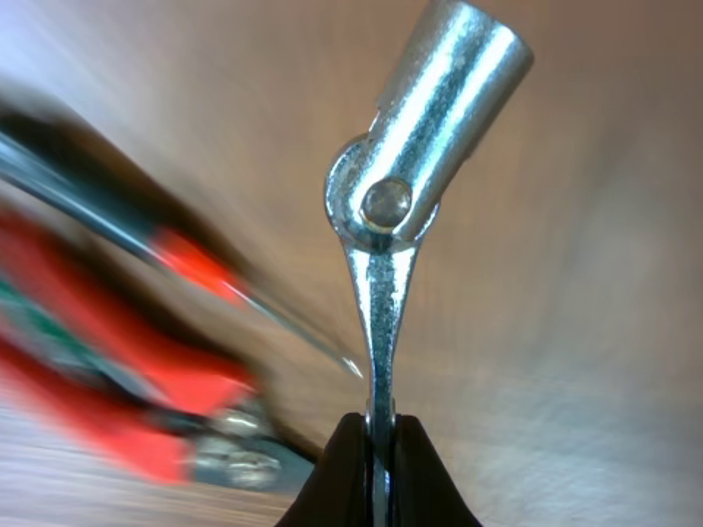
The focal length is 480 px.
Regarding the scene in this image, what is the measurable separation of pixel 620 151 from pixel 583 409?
0.308ft

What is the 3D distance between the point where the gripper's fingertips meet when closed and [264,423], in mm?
92

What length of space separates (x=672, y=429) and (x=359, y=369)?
0.12 metres

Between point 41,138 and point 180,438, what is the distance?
0.359 ft

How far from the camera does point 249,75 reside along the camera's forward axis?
0.487ft

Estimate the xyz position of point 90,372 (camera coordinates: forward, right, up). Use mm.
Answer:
(166, -89, -37)

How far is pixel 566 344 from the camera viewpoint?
0.17m

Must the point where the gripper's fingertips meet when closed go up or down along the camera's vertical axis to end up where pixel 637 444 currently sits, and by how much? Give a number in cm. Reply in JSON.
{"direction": "down", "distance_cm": 3.5}

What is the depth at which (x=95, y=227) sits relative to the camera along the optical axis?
0.524 feet

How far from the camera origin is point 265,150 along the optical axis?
0.15m

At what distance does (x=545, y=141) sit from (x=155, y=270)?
0.446 feet

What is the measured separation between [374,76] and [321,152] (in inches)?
1.13

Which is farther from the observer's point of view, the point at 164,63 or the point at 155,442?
the point at 155,442

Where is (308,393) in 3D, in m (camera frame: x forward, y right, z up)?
(0.173, -0.015, -0.047)

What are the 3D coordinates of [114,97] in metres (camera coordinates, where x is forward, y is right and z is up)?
(0.151, -0.073, 0.052)

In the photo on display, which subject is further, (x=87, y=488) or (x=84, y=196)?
(x=87, y=488)

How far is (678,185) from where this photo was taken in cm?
15.2

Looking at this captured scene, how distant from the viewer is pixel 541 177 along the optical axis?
153mm

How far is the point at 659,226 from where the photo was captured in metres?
0.15

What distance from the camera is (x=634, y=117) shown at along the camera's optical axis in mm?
148

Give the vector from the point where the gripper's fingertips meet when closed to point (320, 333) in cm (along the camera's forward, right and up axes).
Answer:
(7.3, -1.6, 1.0)

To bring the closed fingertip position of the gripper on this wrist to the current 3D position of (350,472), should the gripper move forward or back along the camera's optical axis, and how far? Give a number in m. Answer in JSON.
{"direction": "back", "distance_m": 0.026}

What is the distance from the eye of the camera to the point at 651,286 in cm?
16.0

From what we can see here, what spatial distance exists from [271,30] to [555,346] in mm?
142
